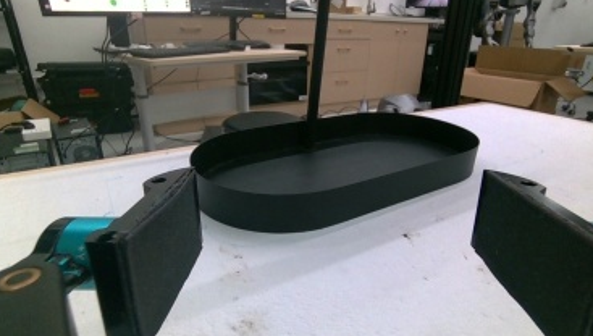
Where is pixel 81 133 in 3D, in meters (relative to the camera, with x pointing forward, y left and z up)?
(1.492, 0.909, 0.147)

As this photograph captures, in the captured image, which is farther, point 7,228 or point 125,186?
point 125,186

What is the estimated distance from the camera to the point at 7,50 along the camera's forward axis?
235.5 cm

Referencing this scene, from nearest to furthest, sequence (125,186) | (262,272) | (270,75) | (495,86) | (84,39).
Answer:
(262,272), (125,186), (495,86), (270,75), (84,39)

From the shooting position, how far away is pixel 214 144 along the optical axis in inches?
13.29

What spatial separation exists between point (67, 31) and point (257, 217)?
313.6 cm

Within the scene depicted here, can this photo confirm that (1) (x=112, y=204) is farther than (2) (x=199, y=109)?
No

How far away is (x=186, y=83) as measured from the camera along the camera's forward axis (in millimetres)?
2349

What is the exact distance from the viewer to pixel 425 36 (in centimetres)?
319.8

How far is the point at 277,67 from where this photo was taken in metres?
2.52

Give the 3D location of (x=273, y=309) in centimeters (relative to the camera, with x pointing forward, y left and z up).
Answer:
(18.2, 1.2, -7.4)

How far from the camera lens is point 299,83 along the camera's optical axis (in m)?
2.65

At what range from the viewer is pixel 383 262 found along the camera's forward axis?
0.714 ft

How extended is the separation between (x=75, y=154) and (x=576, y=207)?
5.442ft

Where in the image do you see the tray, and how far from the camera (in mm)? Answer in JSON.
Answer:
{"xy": [340, 172], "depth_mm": 348}

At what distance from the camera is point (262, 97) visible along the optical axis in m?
2.54

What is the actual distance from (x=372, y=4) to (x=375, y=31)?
36.5 cm

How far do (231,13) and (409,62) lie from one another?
1.93 metres
